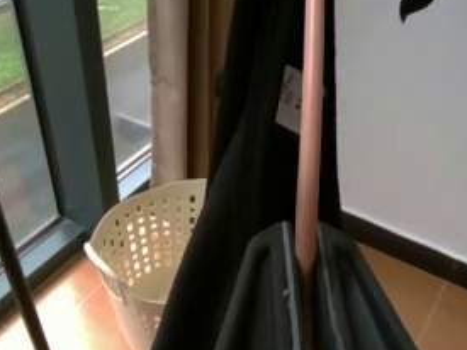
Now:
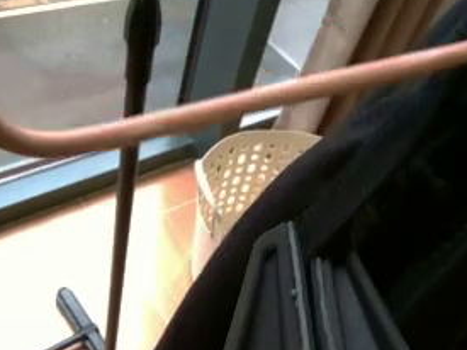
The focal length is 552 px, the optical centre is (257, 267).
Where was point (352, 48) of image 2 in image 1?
[184, 94]
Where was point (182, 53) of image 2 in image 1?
[41, 156]
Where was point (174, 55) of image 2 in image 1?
[33, 161]
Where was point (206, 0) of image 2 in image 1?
[42, 105]
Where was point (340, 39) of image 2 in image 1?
[171, 91]
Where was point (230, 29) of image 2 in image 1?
[72, 121]
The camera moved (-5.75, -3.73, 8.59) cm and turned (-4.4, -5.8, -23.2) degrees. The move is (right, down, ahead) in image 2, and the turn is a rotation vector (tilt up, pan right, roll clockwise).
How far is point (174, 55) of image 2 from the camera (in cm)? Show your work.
Match in image 1: (33, 161)
Lens distortion: small
With the camera's turn undone = (33, 161) rotated by (4.4, 5.8, 23.2) degrees = (157, 53)
Shift in x = 157 - 174 = -17 px
Pixels from centre = 157 - 257 = -100 px
Depth = (focal length * move right - pixels from centre * move ahead) / shift = (552 * (-5.75) - (-100) * 8.59) / (-17) = (-3174 - (-859)) / (-17) = -2315 / (-17) = 136.2 cm
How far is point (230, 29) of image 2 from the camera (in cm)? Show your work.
Match in image 1: (72, 121)
Lens distortion: small
With the camera's turn undone = (72, 121) rotated by (4.4, 5.8, 23.2) degrees = (207, 29)
Shift in x = 207 - 230 = -23 px
Pixels from centre = 207 - 257 = -50 px
Depth = (focal length * move right - pixels from centre * move ahead) / shift = (552 * (-5.75) - (-50) * 8.59) / (-23) = (-3174 - (-429.5)) / (-23) = -2744.5 / (-23) = 119.3 cm
